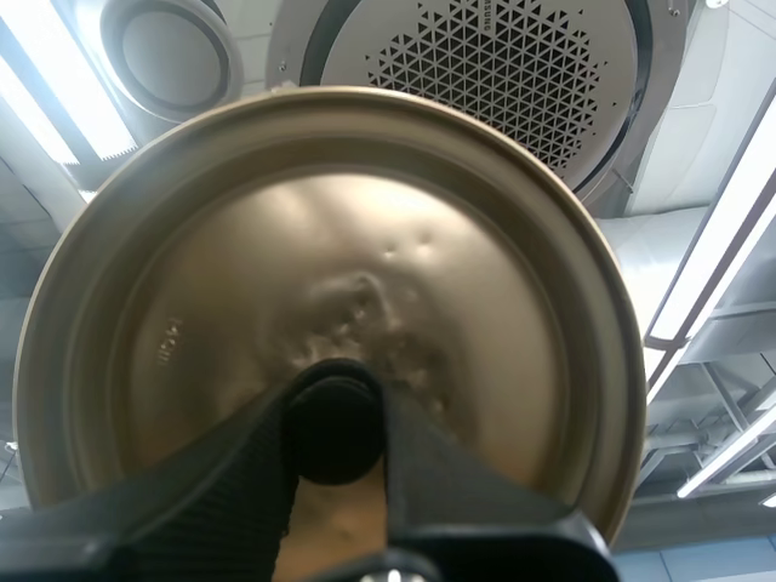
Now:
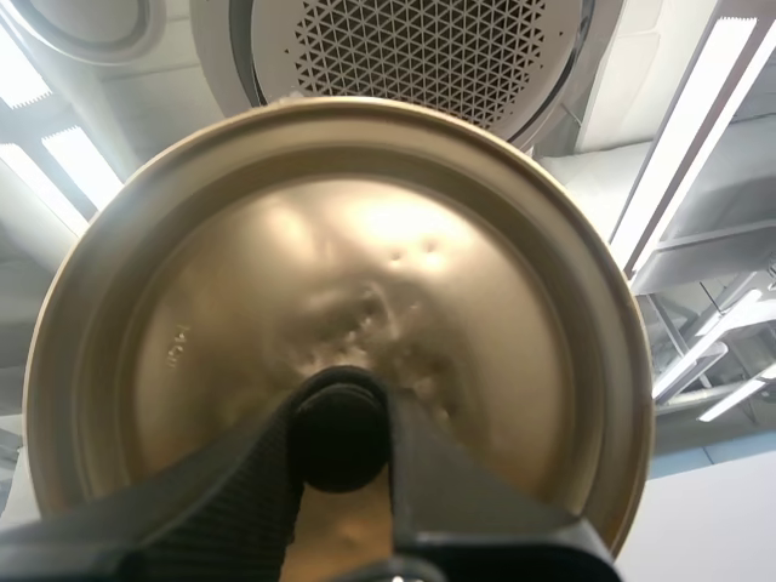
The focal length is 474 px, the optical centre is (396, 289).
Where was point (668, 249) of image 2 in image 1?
[725, 316]
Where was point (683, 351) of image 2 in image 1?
[742, 425]
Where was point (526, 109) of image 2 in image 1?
[577, 174]
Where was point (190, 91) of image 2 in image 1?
hidden
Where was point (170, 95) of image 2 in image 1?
hidden
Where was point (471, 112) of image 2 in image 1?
hidden
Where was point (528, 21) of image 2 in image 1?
[582, 92]
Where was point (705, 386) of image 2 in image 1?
[768, 467]
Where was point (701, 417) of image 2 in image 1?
[765, 502]
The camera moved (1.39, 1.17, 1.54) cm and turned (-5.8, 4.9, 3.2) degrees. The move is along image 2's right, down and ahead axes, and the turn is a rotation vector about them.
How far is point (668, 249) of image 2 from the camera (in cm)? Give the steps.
Match in image 1: (725, 316)
Lens distortion: small
With the camera's turn undone = (725, 316) rotated by (5.8, -4.9, -3.2) degrees = (668, 251)
Shift in y = 251 - 249 = 2 px, too small to triangulate
Depth by eye: about 176.1 cm
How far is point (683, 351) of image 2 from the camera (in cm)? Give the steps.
Match in image 1: (742, 425)
Lens distortion: small
With the camera's turn undone = (742, 425) rotated by (5.8, -4.9, -3.2) degrees = (682, 352)
Shift in x = 682 - 683 = -1 px, too small to triangulate
Depth by eye: about 235.9 cm
